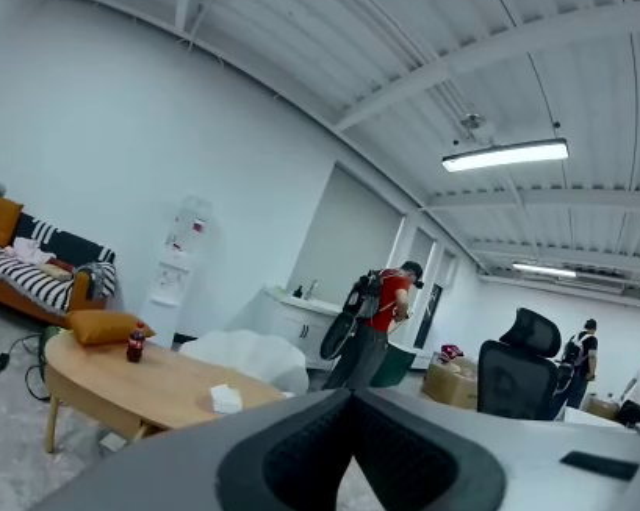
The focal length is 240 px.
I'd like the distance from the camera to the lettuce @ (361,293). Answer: I don't see the lettuce anywhere in the frame.
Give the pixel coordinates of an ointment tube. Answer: The camera can't see the ointment tube from here.
Is the table @ (146,386) less than 0.28m away from where the picture was taken? Answer yes or no. Answer: no
